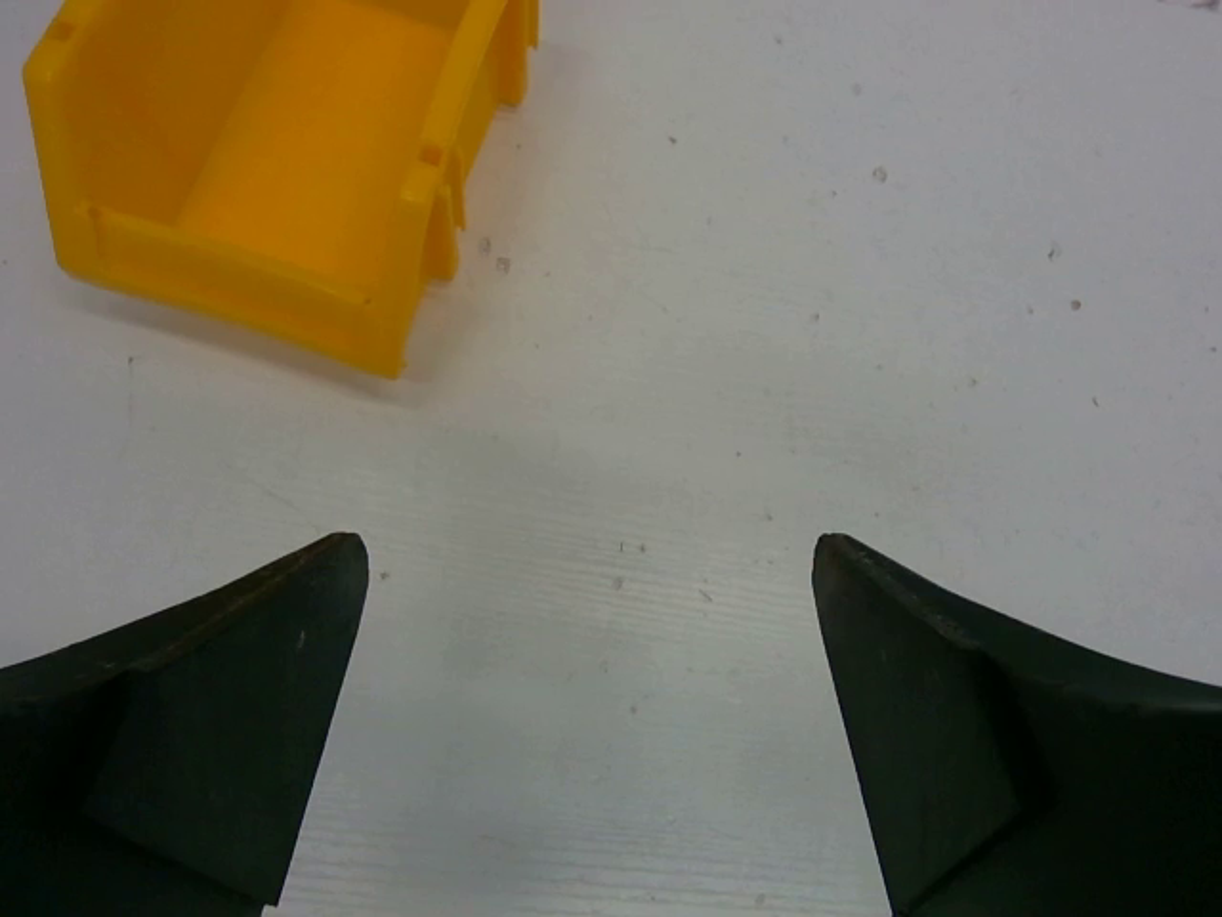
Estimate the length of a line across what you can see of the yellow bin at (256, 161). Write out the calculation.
Physical size ≈ 13.0 cm
Edges: (44, 188), (463, 188)
Size in pixels = 463 - 44 = 419 px
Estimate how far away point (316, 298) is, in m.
0.246
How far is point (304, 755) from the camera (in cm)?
12.3
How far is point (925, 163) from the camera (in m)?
0.349
